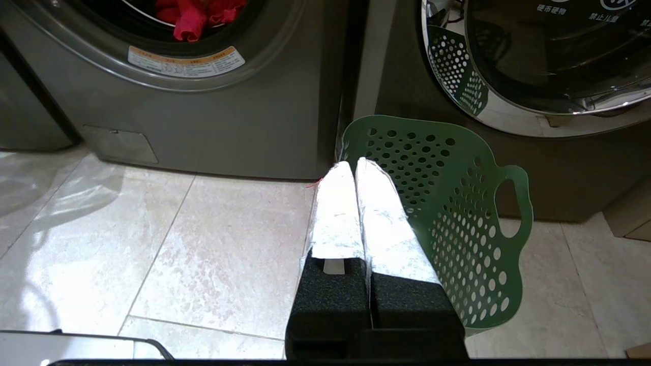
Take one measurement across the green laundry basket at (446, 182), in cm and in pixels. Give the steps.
True size ≈ 35.5 cm
Edge pixels: (400, 118), (522, 288)
Apparent size = √((522 − 400)² + (288 − 118)²) = 209 px
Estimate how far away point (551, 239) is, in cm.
86.5
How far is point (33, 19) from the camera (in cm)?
61.0
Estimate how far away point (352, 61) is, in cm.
65.2
